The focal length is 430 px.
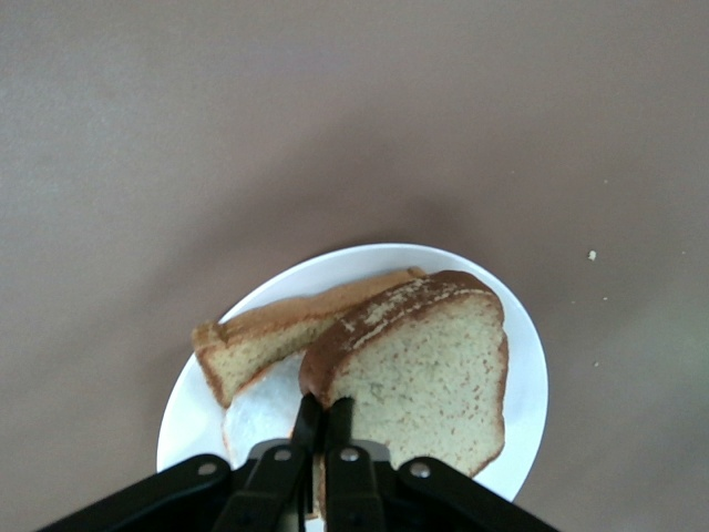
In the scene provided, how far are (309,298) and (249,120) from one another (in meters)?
0.094

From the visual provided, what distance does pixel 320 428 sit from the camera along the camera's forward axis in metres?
0.144

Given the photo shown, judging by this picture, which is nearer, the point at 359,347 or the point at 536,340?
the point at 359,347

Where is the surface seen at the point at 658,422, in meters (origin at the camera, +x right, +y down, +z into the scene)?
(0.247, 0.127, 0.347)

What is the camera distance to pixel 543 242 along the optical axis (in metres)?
0.278

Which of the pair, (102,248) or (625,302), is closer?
(102,248)

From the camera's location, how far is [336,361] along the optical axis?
15.7 cm

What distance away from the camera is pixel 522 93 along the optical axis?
25.1 centimetres

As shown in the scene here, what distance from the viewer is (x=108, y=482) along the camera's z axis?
0.231m

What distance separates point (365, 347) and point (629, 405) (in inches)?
11.21

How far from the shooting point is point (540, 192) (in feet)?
0.883

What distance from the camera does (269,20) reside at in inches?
8.10

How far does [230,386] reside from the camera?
18.6cm

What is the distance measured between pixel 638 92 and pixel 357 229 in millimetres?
206

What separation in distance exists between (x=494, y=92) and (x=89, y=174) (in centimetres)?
21.8

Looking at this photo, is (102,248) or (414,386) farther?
(102,248)

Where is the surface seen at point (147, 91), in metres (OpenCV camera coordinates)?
(-0.097, -0.082, 0.197)

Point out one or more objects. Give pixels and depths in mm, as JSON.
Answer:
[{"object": "plate", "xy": [530, 388], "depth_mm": 262}, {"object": "toast slice", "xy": [260, 339], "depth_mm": 185}]
